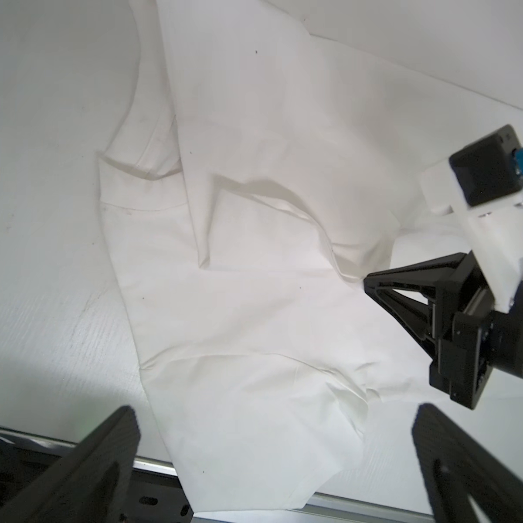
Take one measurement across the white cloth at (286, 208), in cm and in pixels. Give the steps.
Actual span ≈ 43.3 cm
Opposite edges: (177, 469), (353, 50)
Span in pixels = √((353 - 177)² + (469 - 50)²) = 454 px
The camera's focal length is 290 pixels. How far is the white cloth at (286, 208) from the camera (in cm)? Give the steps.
Depth = focal length · actual span / span in pixels = 290 · 43.3 / 454 = 27.7 cm
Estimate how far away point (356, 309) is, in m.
0.331
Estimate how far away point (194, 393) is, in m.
0.280
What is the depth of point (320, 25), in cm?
29.9
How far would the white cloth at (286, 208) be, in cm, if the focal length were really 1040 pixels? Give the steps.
Depth = focal length · actual span / span in pixels = 1040 · 43.3 / 454 = 99.2 cm
